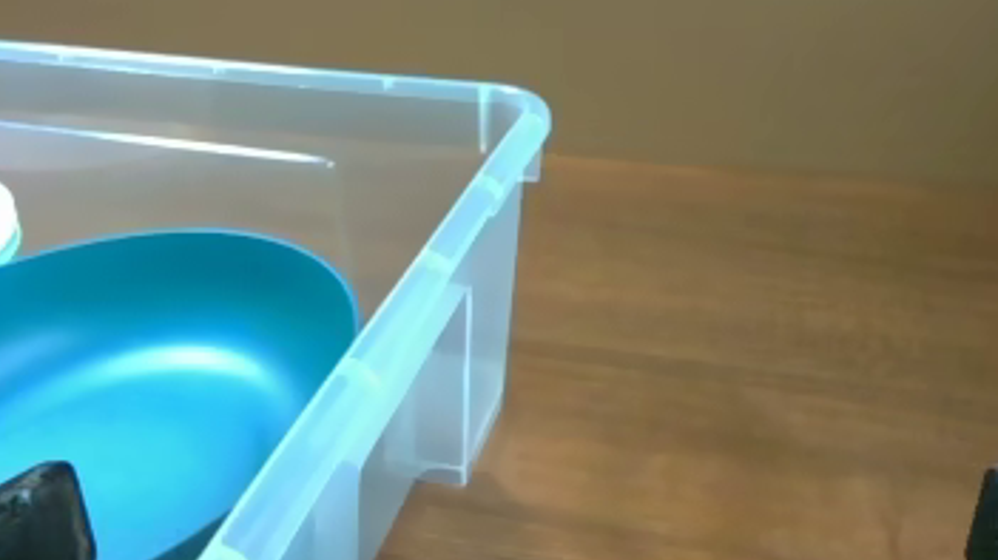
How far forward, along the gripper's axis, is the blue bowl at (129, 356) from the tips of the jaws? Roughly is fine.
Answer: about 24 centimeters
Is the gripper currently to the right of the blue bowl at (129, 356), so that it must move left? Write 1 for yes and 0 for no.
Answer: 1
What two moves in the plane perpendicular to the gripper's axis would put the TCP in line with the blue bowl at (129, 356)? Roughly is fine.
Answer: 18 centimeters to the left, 15 centimeters down
